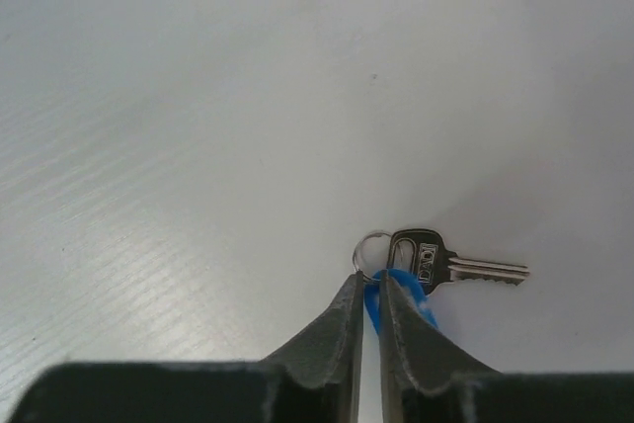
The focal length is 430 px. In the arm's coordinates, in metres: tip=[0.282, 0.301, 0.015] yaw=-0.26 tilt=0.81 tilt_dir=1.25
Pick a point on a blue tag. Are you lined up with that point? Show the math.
Blue tag: pixel (416, 287)
Spot straight below the gripper: (368, 281)
Offset right in the picture ≈ 0.017 m
Offset up in the picture ≈ -0.003 m
Picture right, in the arm's axes = (cos(yaw), sin(yaw)) = (cos(-0.26), sin(-0.26)) = (0.966, -0.257)
Picture up, in the arm's axes = (-sin(yaw), cos(yaw)) = (0.257, 0.966)
Move = offset right × picture right + offset up × picture up = 0.017 × (0.966, -0.257) + (-0.003) × (0.257, 0.966) = (0.016, -0.007) m
Target = tip + move = (0.282, 0.301) + (0.016, -0.007) = (0.298, 0.294) m
Length of the move = √(0.016² + (-0.007)²) = 0.017 m
Lined up (within 0.02 m)? 0.017 < 0.02, so yes
